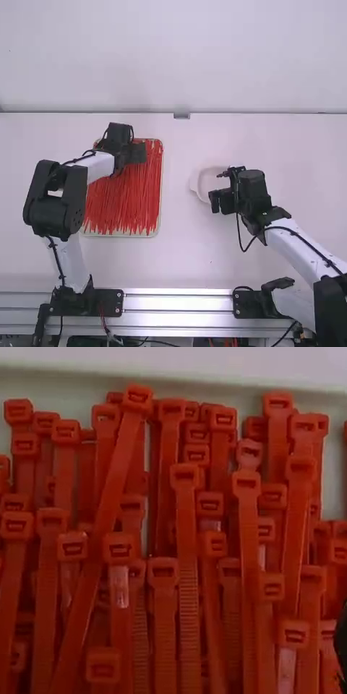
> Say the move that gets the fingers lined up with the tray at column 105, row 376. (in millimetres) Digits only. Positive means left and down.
+11, -40
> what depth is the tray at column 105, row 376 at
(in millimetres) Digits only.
145
